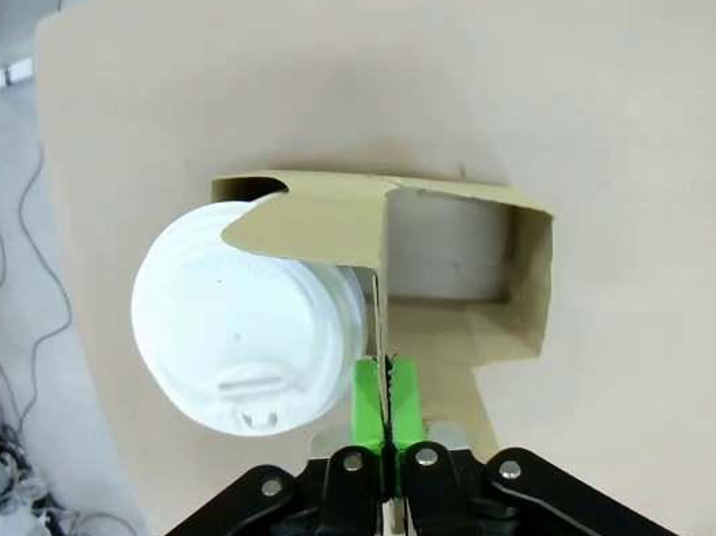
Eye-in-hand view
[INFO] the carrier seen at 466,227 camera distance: 341 millimetres
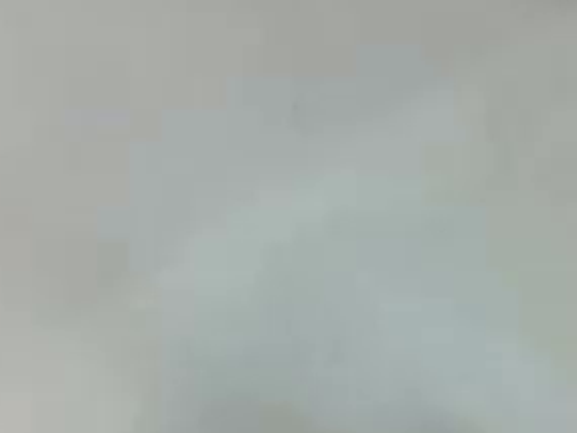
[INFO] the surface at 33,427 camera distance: 233 millimetres
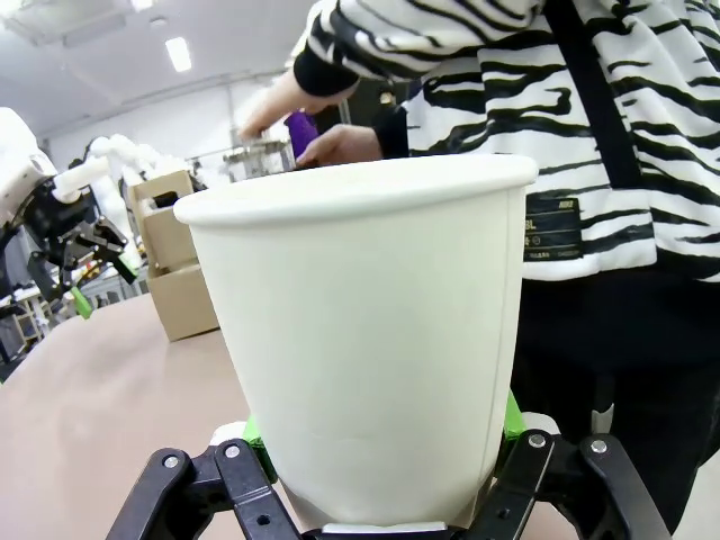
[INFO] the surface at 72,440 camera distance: 316 millimetres
